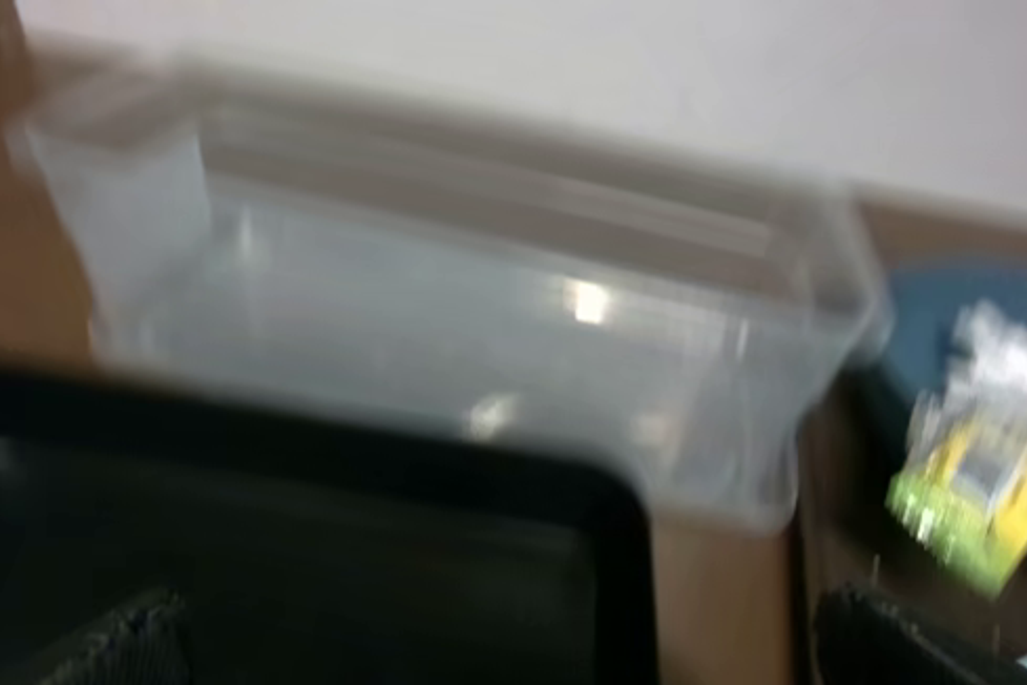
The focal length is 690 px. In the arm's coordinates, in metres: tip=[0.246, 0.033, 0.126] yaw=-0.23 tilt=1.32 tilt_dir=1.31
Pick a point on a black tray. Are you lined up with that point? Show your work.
Black tray: at (408, 574)
Spot straight below the gripper: below the picture
Gap right in the picture ≈ -0.015 m
Gap up in the picture ≈ 0.092 m
Picture right, in the arm's axes = (cos(yaw), sin(yaw)) = (cos(-0.23), sin(-0.23)) = (0.974, -0.228)
Picture up, in the arm's axes = (-sin(yaw), cos(yaw)) = (0.228, 0.974)
Move = gap right · picture right + gap up · picture up = -0.015 · (0.974, -0.228) + 0.092 · (0.228, 0.974) = (0.006, 0.093) m
Goal = tip + move = (0.246, 0.033) + (0.006, 0.093) = (0.252, 0.126) m
Length of the move = √(0.006² + 0.093²) = 0.093 m
Lined up (within 0.02 m)? 0.093 ≥ 0.02, so no
